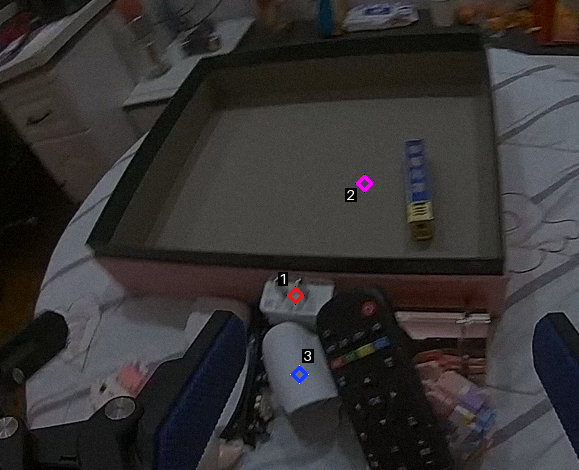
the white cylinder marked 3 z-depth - 0.210 m
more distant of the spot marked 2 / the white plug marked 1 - the spot marked 2
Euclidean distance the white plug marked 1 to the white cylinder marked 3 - 0.046 m
